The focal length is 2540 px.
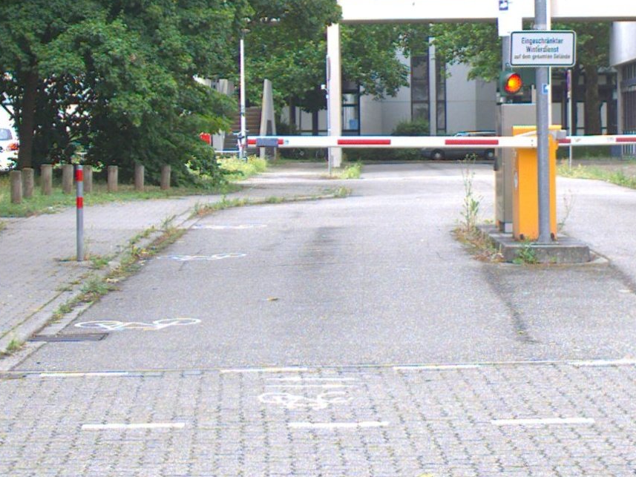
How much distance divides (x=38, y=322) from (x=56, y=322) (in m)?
0.12

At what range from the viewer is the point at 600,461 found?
37.4ft

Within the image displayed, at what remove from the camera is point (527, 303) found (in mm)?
18815

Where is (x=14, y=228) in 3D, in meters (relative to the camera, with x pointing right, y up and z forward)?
(-3.42, 0.11, 28.63)

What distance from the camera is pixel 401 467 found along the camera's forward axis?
443 inches

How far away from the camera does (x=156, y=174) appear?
43.0 m

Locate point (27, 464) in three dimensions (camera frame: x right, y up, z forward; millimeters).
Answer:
(-1325, -1021, 11626)

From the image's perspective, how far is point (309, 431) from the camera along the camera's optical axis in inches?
491

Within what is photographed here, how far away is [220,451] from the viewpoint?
11755mm

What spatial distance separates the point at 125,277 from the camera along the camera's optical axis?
2234 cm

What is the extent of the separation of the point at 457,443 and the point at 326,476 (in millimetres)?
1139

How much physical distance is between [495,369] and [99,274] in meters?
7.94

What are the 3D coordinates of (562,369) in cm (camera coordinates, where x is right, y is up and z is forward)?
(141, -75, 1473)

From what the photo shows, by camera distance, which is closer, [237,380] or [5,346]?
[237,380]

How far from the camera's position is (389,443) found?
12058 millimetres

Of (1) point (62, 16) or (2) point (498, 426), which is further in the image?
(1) point (62, 16)

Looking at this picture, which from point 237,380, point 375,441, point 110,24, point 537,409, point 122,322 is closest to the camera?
point 375,441

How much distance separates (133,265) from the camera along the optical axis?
23251 mm

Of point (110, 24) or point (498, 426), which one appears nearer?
point (498, 426)

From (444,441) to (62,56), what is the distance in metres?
30.7

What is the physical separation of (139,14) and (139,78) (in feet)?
7.01

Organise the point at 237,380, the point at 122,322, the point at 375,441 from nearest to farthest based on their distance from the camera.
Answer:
the point at 375,441 → the point at 237,380 → the point at 122,322

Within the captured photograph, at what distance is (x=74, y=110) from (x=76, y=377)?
32137 millimetres
